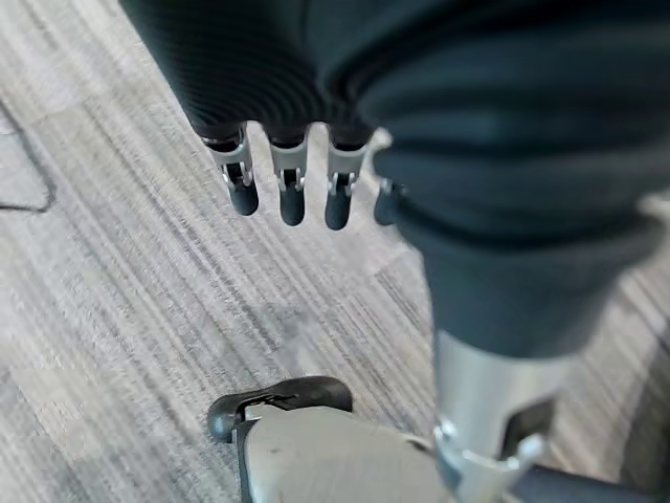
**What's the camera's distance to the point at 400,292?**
The depth is 19.1in.

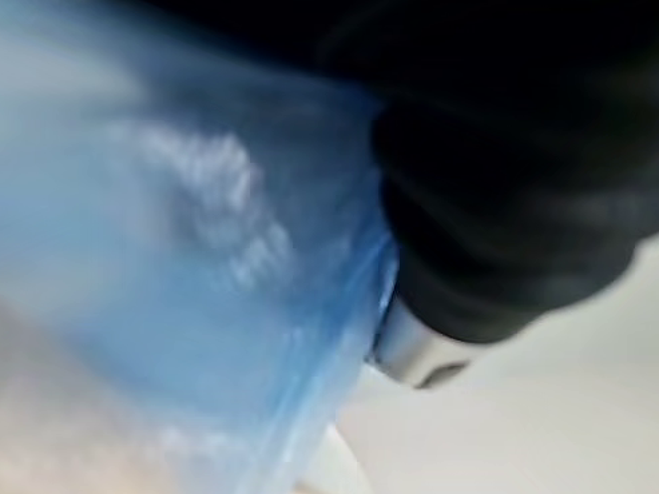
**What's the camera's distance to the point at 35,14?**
The depth is 4.7in.

